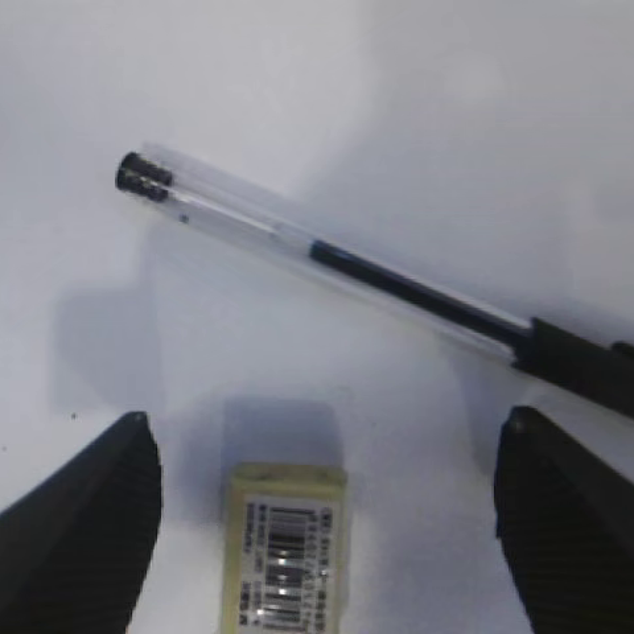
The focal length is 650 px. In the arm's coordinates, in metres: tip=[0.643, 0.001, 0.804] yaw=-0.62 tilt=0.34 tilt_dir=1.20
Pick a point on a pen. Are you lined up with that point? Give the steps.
Pen: pixel (432, 297)
Where the gripper would land: (325, 414)
Offset right in the image ≈ 0.020 m
Offset up in the image ≈ 0.024 m
Image right, in the arm's axes = (cos(yaw), sin(yaw)) = (cos(-0.62), sin(-0.62)) = (0.814, -0.581)
Image up, in the arm's axes = (-sin(yaw), cos(yaw)) = (0.581, 0.814)
Move = offset right × image right + offset up × image up = 0.020 × (0.814, -0.581) + 0.024 × (0.581, 0.814) = (0.030, 0.008) m
Target = tip + move = (0.643, 0.001) + (0.030, 0.008) = (0.673, 0.009) m
Length of the move = √(0.030² + 0.008²) = 0.031 m
Lined up (within 0.02 m)? 0.031 ≥ 0.02, so no
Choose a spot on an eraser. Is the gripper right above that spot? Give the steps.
Eraser: pixel (284, 547)
Where the gripper would land: (325, 414)
Offset right in the image ≈ -0.007 m
Offset up in the image ≈ -0.021 m
Image right, in the arm's axes = (cos(yaw), sin(yaw)) = (cos(-0.62), sin(-0.62)) = (0.814, -0.581)
Image up, in the arm's axes = (-sin(yaw), cos(yaw)) = (0.581, 0.814)
Move = offset right × image right + offset up × image up = -0.007 × (0.814, -0.581) + (-0.021) × (0.581, 0.814) = (-0.018, -0.013) m
Target = tip + move = (0.643, 0.001) + (-0.018, -0.013) = (0.625, -0.012) m
Length of the move = √((-0.018)² + (-0.013)²) = 0.022 m
Lined up (within 0.02 m)? 0.022 ≥ 0.02, so no
